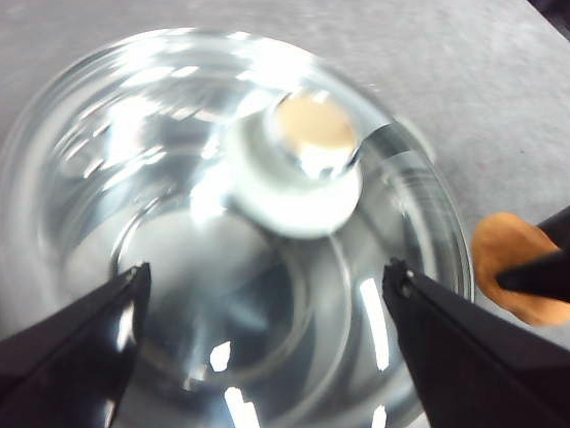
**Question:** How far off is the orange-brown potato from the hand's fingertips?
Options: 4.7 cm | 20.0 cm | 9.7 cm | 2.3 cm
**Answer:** 20.0 cm

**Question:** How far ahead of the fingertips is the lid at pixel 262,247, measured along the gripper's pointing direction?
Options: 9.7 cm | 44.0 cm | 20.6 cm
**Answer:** 20.6 cm

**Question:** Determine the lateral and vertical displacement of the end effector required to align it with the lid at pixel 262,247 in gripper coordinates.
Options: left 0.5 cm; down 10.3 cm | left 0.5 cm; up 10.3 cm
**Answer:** left 0.5 cm; down 10.3 cm

